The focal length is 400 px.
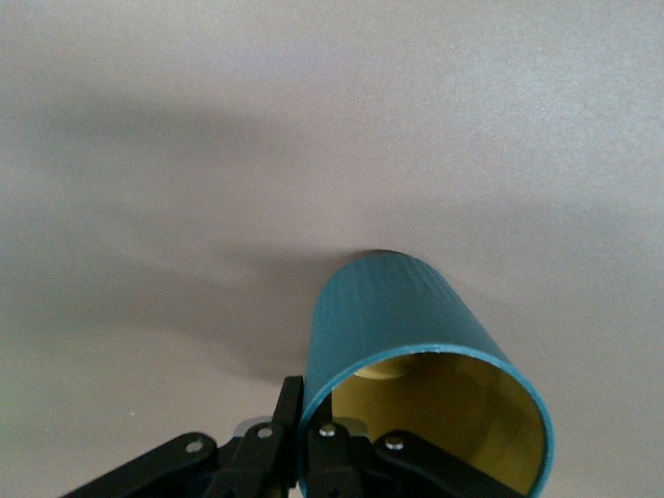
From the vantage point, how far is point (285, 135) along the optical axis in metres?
0.19

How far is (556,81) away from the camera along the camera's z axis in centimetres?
17.7

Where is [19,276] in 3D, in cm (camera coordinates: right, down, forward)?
(-18.1, 1.5, 22.8)

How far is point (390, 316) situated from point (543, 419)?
5.8cm

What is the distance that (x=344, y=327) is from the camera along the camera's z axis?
0.466 feet

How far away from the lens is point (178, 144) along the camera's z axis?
0.20 m

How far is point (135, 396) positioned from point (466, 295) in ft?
0.69

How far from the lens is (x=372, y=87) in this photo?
183 mm

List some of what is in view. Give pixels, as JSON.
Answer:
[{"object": "cup", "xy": [415, 353]}]

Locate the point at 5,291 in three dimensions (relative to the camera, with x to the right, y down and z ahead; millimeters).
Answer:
(-192, 24, 232)

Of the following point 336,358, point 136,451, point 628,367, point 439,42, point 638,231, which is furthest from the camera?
point 136,451

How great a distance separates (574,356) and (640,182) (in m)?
0.10

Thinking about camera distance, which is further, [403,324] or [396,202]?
[396,202]

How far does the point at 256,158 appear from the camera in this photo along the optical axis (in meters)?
0.20

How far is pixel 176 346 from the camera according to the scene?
23.5 centimetres

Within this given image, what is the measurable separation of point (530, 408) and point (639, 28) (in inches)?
6.47

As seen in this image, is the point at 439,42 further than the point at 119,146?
No

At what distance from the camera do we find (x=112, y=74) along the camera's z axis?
0.19 m
